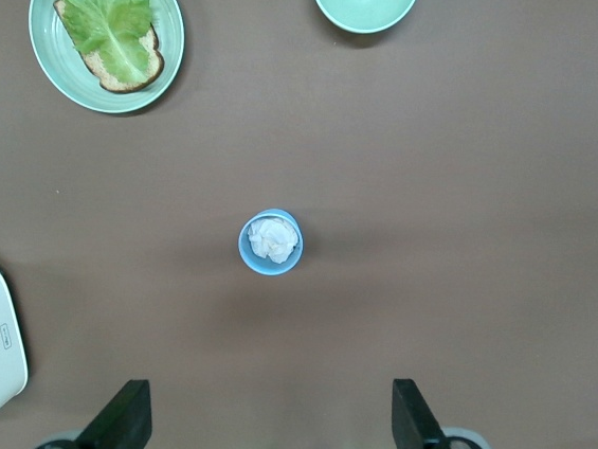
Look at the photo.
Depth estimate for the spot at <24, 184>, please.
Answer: Approximately 0.593 m.
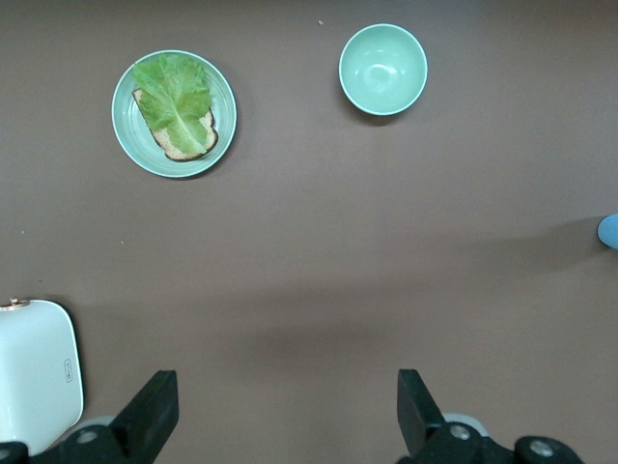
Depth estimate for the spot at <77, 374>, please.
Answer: Approximately 0.644 m.
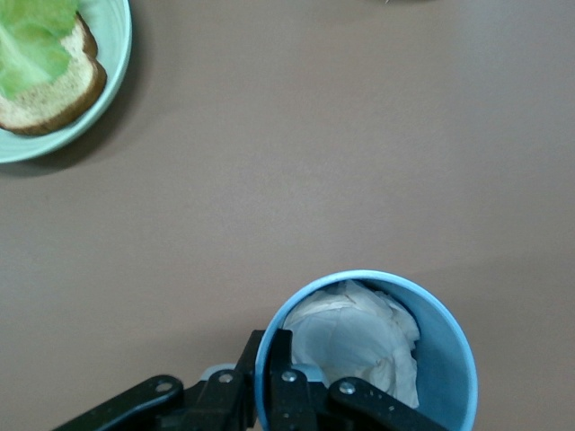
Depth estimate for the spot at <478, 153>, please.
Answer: Approximately 0.254 m.
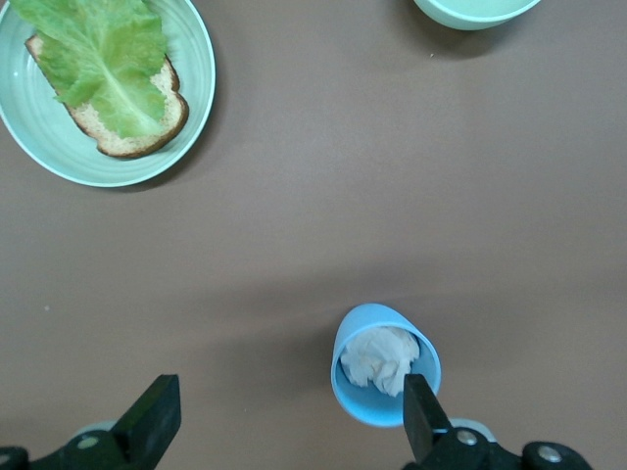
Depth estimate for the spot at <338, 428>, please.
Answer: Approximately 0.382 m.
